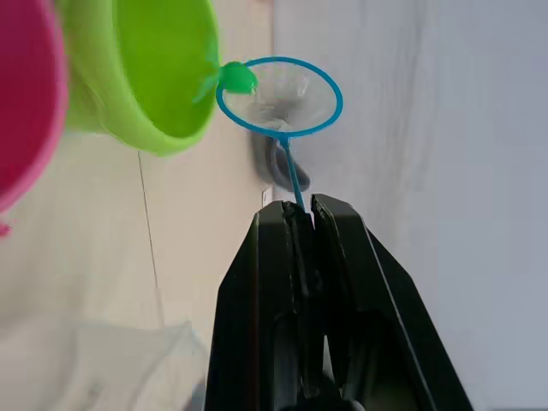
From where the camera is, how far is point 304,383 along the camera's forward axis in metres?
0.07

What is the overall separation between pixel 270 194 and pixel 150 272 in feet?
1.14

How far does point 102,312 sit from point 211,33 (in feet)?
0.78

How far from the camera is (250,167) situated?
0.56 metres

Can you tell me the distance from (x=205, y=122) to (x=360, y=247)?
0.19 m

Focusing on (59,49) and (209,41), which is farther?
(209,41)

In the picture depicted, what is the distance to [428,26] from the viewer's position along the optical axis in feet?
1.87

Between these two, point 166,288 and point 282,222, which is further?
point 166,288

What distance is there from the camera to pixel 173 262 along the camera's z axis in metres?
0.39

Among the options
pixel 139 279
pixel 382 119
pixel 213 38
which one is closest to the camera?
pixel 213 38

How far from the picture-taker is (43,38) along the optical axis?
0.442 feet

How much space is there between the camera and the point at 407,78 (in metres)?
0.61

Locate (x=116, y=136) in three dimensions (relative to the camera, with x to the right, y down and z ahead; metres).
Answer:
(-0.088, -0.037, 0.186)

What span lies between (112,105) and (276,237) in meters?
0.14

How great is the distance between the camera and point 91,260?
0.895 ft

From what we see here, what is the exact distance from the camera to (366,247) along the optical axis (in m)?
0.07

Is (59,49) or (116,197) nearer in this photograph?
(59,49)

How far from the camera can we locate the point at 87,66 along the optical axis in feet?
0.56

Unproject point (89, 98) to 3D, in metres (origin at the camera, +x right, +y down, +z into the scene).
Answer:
(-0.097, -0.055, 0.175)

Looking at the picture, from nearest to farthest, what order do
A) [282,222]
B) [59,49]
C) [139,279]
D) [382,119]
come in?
[282,222] < [59,49] < [139,279] < [382,119]

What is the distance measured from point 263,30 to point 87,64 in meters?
0.48

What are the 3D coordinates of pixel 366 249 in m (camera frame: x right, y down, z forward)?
(0.018, 0.009, 0.065)

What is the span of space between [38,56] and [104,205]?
0.542 ft
